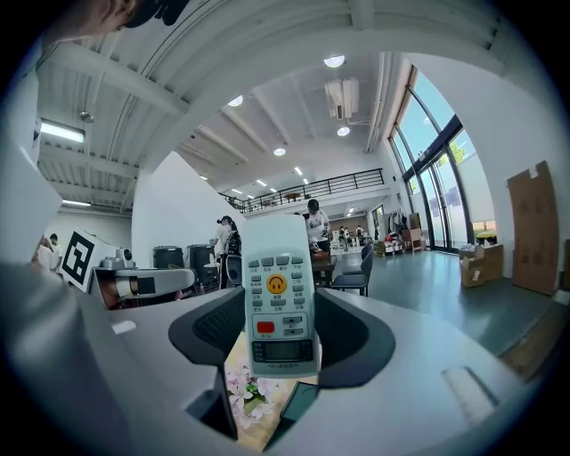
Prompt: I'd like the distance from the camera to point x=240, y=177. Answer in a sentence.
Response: From where the picture was taken, point x=240, y=177 is about 7.33 m away.

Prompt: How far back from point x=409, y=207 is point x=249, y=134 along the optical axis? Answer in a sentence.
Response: The extra depth of point x=249, y=134 over point x=409, y=207 is 1.73 m.

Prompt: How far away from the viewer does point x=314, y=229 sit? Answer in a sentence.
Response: From the look of it, point x=314, y=229 is 2.28 m from the camera.

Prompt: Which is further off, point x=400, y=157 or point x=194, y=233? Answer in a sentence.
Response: Ranking point x=400, y=157 and point x=194, y=233 by depth, the farther comes out as point x=400, y=157.

